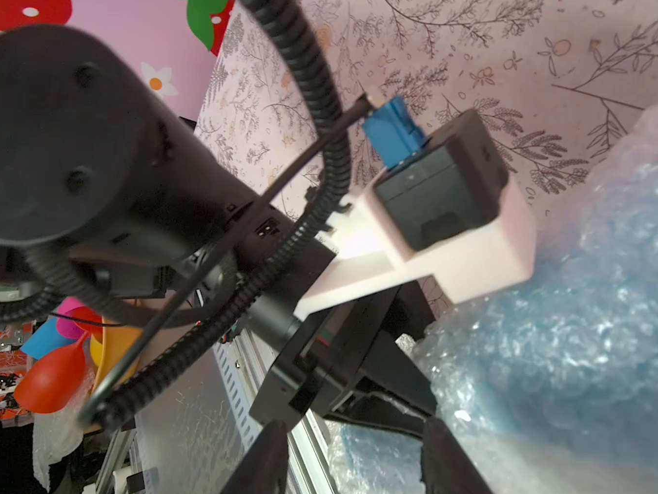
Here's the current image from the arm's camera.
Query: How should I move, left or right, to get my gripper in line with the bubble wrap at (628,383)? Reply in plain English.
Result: Going by the photo, right.
